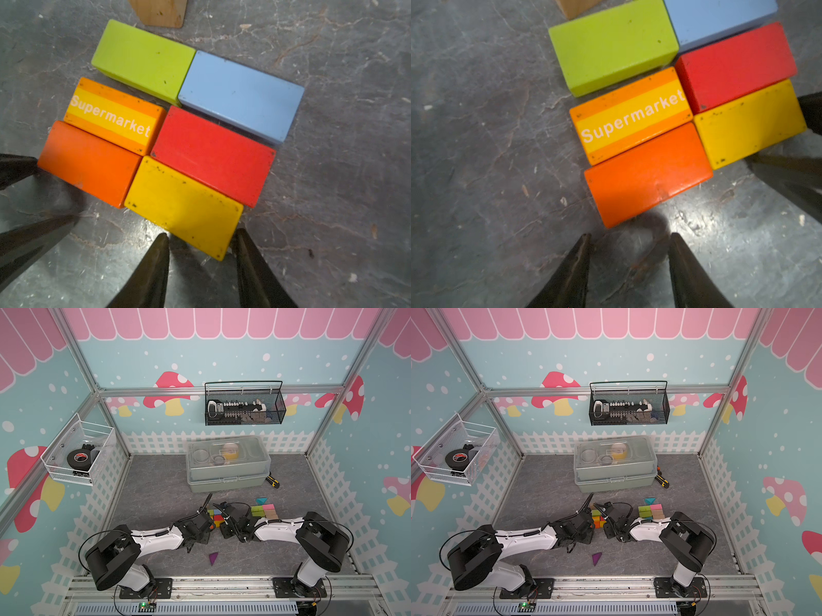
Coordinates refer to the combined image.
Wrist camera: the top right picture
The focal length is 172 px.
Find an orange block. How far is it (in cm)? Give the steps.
Pixel: (647, 173)
Opposite edges: (594, 200), (703, 148)
Apparent span = sqrt((703 - 594)^2 + (200 - 148)^2) = 121 px
Physical span ≈ 6.0 cm
Distance = focal length * physical span / apparent span = 172 * 6.0 / 121 = 8.5 cm
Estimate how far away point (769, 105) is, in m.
0.09
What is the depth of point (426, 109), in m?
0.09
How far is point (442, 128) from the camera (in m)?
0.09
